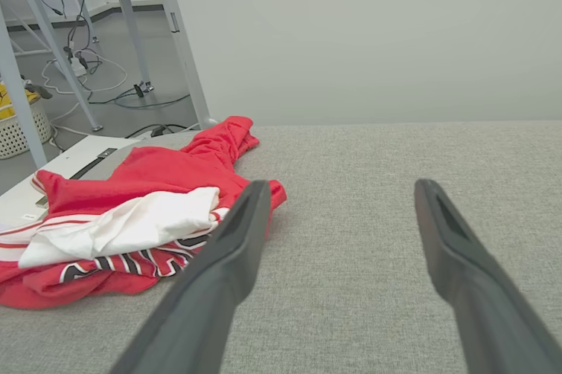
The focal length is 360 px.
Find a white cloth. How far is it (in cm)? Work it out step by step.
Position in the image: (161, 217)
Endpoints: (18, 263), (218, 199)
Apparent size = sqrt((218 - 18)**2 + (263 - 199)**2) = 210 px
Physical size ~ 14.2 cm
Distance = focal length * physical size / apparent size = 360 * 14.2 / 210 = 24.3 cm
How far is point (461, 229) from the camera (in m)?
0.086
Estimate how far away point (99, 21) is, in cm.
278.3
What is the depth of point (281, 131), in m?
0.467
